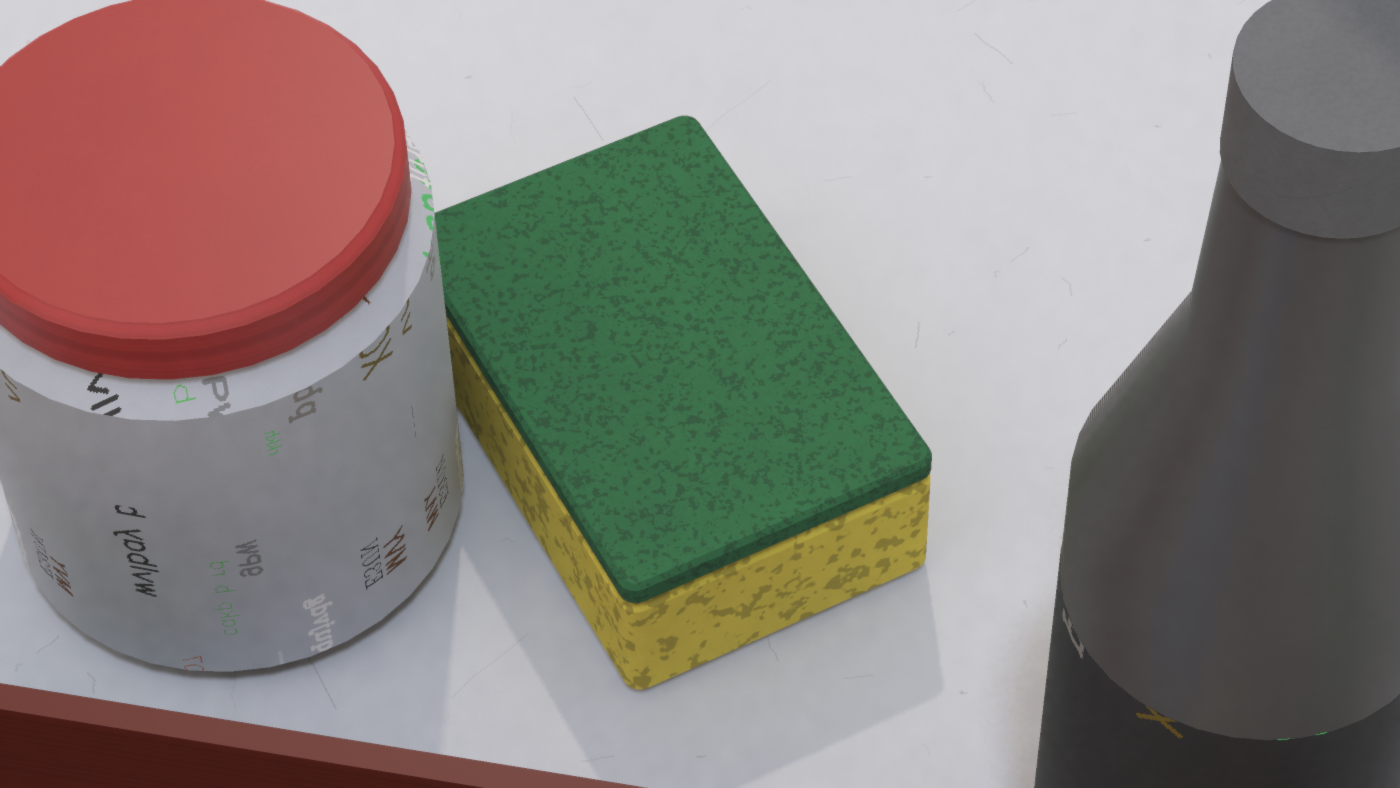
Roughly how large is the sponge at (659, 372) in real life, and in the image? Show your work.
True size ~ 10.6 cm
Edge pixels: (538, 172), (808, 616)
Size in the image = sqrt((808 - 538)**2 + (616 - 172)**2) = 520 px
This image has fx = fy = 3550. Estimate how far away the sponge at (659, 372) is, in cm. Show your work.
Depth = focal length * true size / size in the image = 3550 * 10.6 / 520 = 72.4 cm
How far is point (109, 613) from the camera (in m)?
0.669
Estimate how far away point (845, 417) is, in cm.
67.4
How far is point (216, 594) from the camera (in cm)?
65.6
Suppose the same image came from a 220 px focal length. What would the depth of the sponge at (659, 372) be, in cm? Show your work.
Depth = focal length * true size / size in the image = 220 * 10.6 / 520 = 4.5 cm
